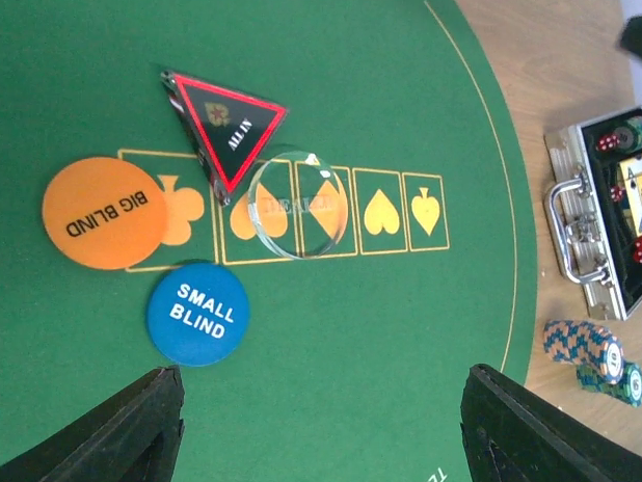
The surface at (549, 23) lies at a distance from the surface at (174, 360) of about 518 millimetres.
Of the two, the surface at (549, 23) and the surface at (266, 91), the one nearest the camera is the surface at (266, 91).
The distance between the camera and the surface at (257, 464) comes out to 202 millimetres.
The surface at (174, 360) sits 182 millimetres from the camera.
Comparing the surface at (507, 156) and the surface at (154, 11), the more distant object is the surface at (507, 156).
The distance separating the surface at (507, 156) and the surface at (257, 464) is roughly 324 millimetres.
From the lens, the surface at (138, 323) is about 178 millimetres away.
